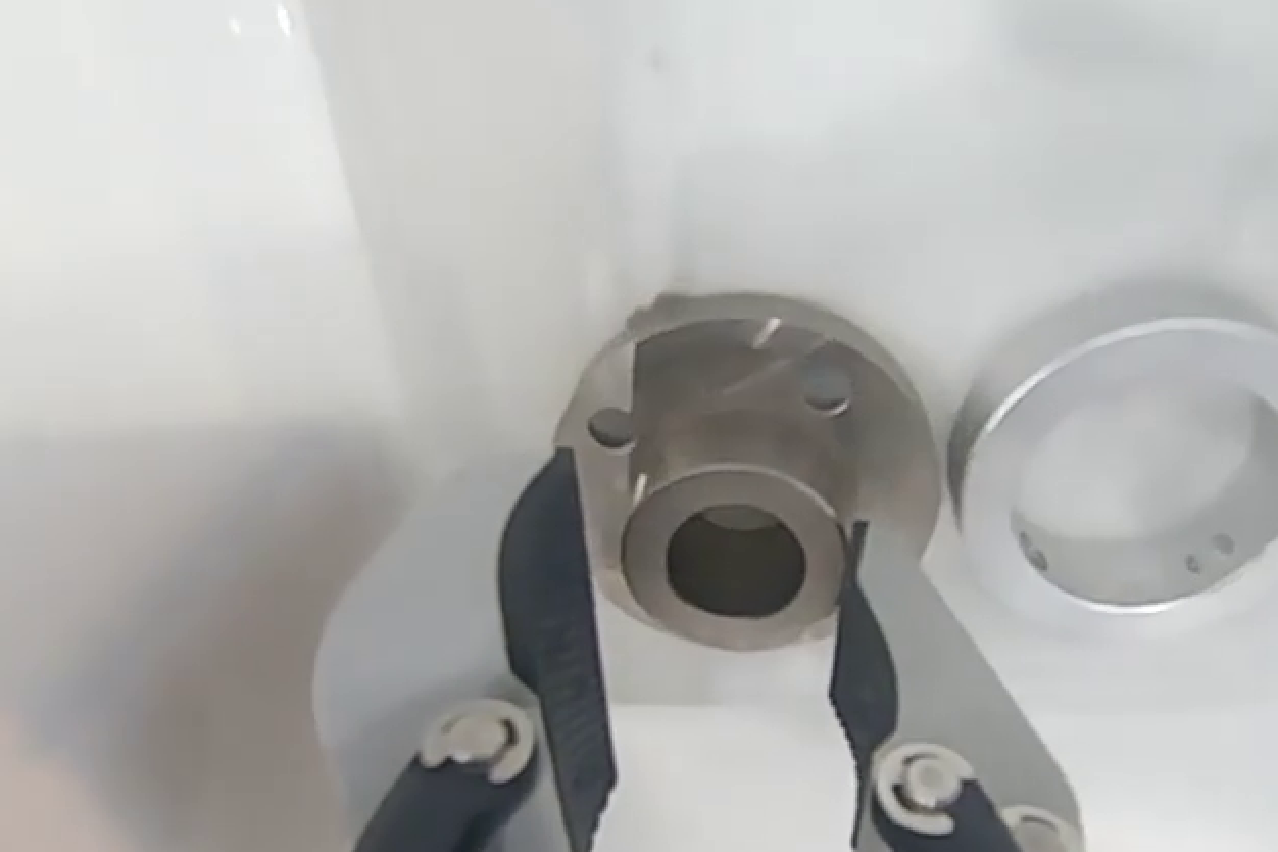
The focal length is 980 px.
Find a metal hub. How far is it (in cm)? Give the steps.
Position in the image: (746, 458)
Edges: (702, 295), (804, 640)
Size in pixels = sqrt((804 - 702)^2 + (640 - 295)^2) = 360 px
Real size: about 4.9 cm
Depth = focal length * real size / size in pixels = 980 * 4.9 / 360 = 13.3 cm
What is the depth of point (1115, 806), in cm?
17.8
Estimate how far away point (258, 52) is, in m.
0.118
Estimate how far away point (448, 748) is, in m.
0.094
